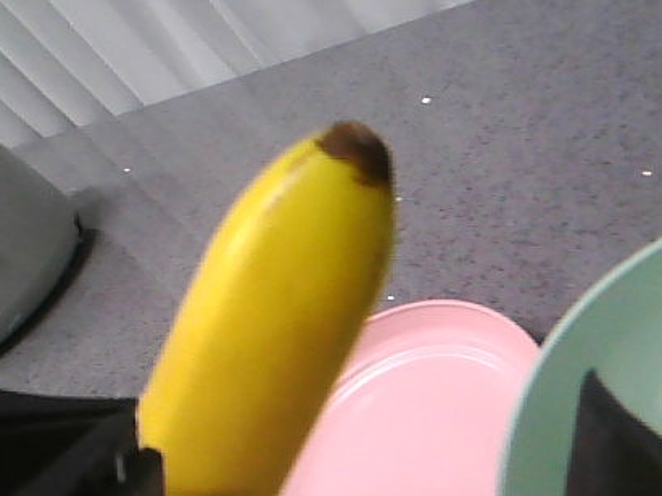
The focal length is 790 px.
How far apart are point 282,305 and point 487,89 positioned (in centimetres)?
50.4

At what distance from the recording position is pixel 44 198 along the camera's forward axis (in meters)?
0.851

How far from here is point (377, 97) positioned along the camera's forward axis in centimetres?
72.9

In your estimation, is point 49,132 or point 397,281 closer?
point 397,281

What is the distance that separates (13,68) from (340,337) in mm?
1139

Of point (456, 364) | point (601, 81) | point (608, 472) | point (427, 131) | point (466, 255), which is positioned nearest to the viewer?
point (608, 472)

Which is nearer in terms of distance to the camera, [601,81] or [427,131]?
[601,81]

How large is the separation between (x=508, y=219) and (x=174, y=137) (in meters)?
0.567

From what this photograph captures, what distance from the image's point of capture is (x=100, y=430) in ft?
0.347

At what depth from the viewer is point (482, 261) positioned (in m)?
0.493

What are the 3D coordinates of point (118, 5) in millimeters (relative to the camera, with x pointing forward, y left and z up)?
(961, 255, 290)

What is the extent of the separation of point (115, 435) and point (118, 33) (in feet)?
3.209

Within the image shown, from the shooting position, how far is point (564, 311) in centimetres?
42.6

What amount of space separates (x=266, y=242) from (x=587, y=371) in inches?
7.16

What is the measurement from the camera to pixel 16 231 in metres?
0.804

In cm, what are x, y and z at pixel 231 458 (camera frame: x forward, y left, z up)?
(17.3, 2.2, -4.6)

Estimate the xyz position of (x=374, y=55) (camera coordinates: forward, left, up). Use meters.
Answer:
(0.789, -0.043, 0.191)

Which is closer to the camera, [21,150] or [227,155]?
[227,155]

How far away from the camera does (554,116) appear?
1.808 feet

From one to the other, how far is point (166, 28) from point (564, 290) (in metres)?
0.678

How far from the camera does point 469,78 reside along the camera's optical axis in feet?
2.146

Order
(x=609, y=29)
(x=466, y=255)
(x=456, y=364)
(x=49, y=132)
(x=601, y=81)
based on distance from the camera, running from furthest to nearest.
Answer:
(x=49, y=132) → (x=609, y=29) → (x=601, y=81) → (x=466, y=255) → (x=456, y=364)

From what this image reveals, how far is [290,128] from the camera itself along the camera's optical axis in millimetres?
792
